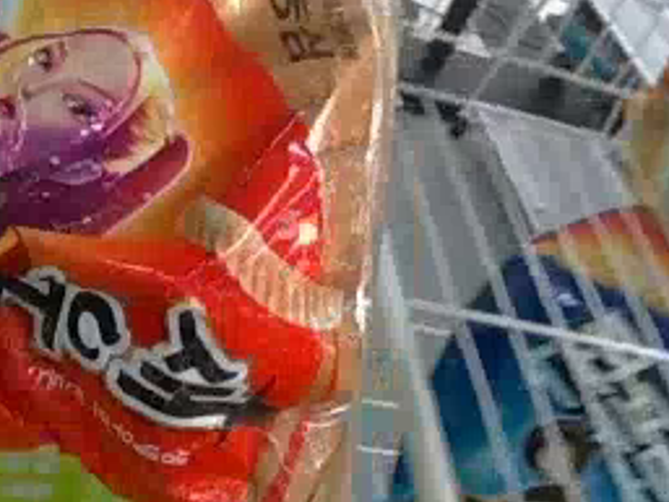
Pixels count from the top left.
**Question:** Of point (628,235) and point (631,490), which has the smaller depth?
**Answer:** point (631,490)

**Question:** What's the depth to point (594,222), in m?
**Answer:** 0.53

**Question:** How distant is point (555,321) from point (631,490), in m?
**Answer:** 0.09

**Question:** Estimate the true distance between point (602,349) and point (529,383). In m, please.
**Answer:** 0.04

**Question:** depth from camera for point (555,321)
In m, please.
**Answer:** 0.49

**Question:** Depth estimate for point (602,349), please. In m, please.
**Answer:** 0.48

